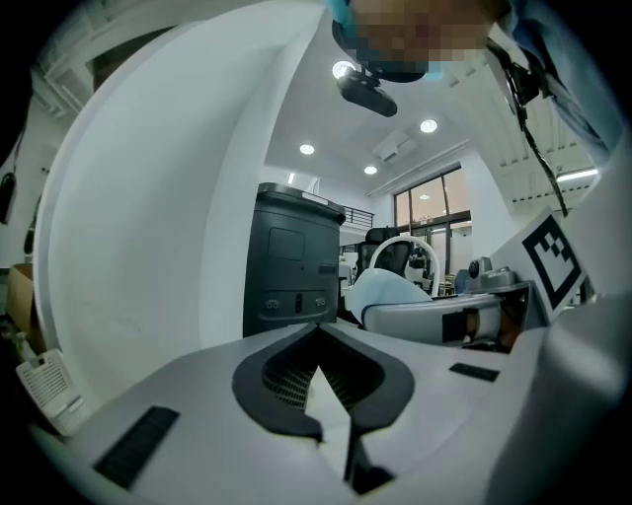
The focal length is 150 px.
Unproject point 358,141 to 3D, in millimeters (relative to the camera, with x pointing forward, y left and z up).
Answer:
(3880, -1291, 3441)

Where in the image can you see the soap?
(390,294)

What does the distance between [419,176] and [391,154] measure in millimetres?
1326

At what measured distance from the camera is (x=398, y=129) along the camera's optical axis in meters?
3.187

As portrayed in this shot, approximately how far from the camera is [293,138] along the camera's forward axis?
12.918 feet

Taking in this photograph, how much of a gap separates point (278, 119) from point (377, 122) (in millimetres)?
2727

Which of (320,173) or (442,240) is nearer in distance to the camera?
(442,240)

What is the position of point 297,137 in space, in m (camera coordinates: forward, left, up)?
(3.903, 0.596, 3.562)

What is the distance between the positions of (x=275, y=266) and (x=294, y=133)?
4.911 metres

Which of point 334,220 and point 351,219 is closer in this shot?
point 334,220

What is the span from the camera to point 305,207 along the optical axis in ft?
1.966

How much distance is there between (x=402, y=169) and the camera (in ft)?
14.354

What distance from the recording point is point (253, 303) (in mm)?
480

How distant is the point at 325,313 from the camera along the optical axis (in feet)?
2.126

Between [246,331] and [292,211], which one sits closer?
[246,331]

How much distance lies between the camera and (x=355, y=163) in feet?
15.728

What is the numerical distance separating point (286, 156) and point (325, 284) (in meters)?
5.459

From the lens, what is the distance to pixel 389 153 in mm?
3797
